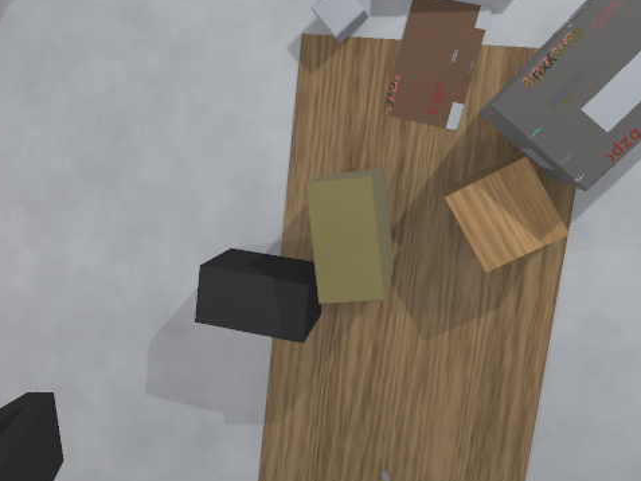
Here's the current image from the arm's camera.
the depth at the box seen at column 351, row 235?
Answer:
33.8 centimeters.
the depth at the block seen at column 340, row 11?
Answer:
38.5 centimeters.
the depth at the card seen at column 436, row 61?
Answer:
40.4 centimeters.
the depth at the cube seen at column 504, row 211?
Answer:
36.2 centimeters.
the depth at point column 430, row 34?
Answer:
40.1 centimeters.
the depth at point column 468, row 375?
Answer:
44.0 centimeters.
